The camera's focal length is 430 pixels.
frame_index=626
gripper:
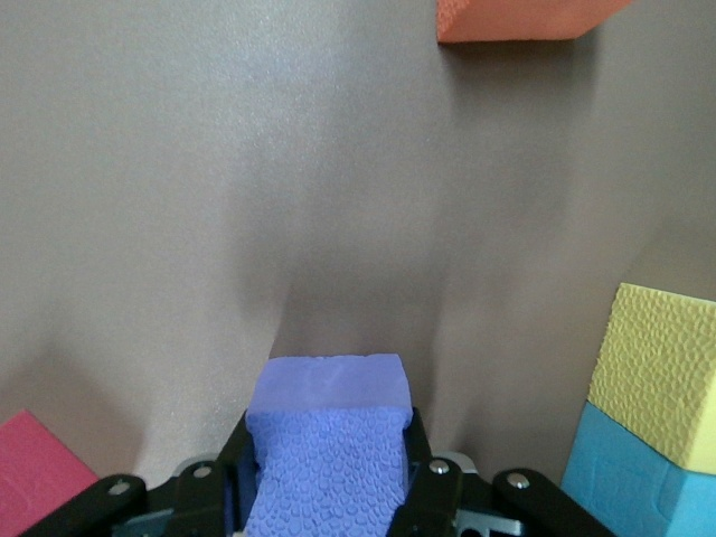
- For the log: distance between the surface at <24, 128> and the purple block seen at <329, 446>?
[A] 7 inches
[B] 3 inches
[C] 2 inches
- A
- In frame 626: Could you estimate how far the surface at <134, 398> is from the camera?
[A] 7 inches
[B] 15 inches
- A
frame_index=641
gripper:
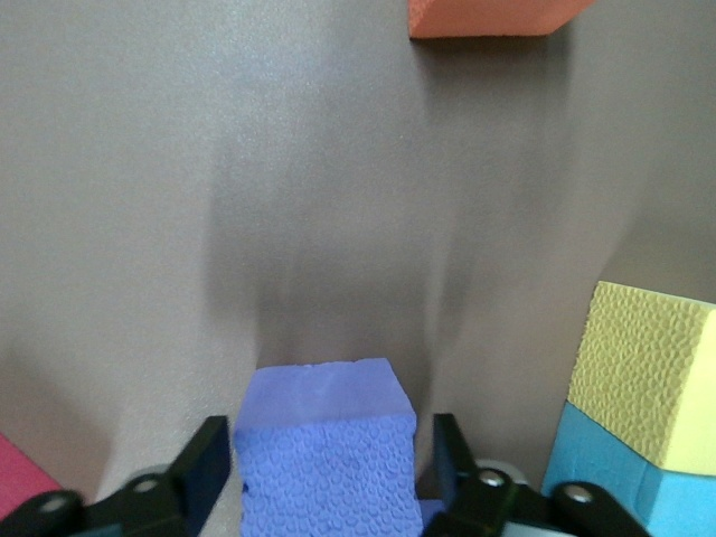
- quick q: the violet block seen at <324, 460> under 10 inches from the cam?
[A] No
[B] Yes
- B
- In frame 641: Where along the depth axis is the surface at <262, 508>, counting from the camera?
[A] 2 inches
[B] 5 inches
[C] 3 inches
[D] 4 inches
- B
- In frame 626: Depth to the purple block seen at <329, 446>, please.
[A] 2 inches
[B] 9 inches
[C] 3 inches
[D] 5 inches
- D
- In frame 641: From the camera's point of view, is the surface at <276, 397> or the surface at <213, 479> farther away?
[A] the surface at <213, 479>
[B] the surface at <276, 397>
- B
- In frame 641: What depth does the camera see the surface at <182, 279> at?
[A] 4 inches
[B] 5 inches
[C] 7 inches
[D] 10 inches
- C
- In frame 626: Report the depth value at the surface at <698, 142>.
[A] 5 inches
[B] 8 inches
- B
